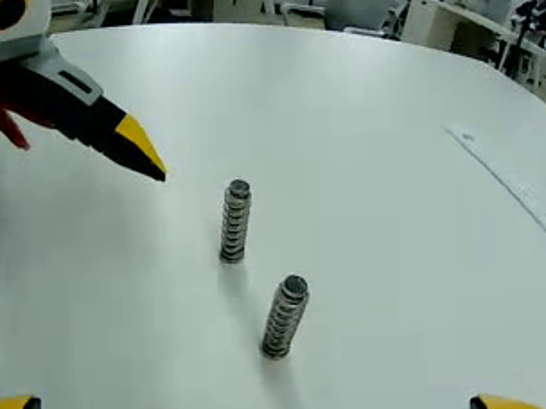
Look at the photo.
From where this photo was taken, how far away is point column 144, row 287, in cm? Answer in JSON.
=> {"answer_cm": 22.3}
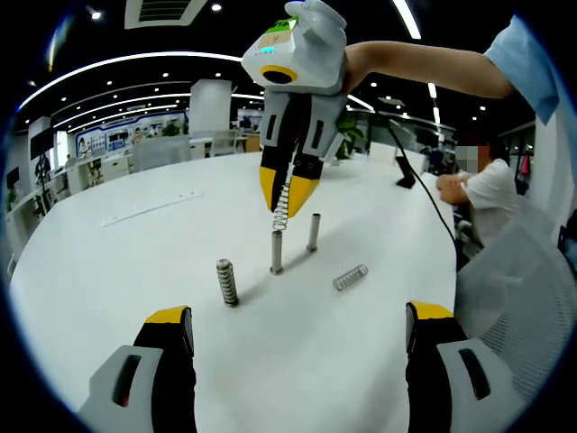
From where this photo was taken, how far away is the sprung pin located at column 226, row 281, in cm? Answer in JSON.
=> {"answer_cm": 16.7}
